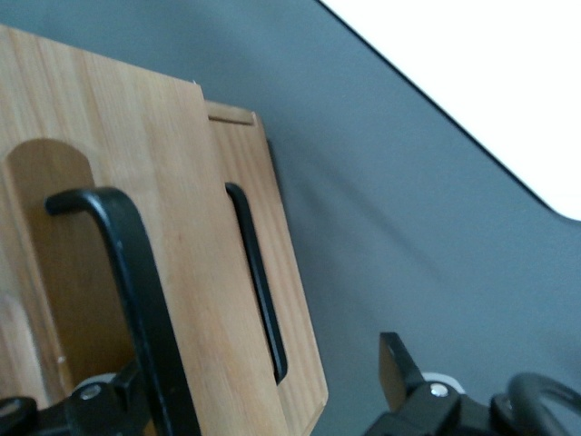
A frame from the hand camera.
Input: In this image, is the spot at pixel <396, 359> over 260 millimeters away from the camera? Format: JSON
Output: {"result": false}
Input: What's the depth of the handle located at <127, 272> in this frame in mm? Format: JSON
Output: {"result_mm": 112}
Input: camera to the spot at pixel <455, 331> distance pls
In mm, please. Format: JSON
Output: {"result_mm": 341}
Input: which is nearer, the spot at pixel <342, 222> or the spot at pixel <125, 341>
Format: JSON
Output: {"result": "spot at pixel <125, 341>"}
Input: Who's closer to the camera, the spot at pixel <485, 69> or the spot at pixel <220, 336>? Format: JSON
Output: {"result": "spot at pixel <220, 336>"}
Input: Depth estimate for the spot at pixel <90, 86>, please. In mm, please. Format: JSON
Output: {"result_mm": 161}
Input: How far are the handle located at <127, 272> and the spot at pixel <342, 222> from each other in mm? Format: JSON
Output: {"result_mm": 279}
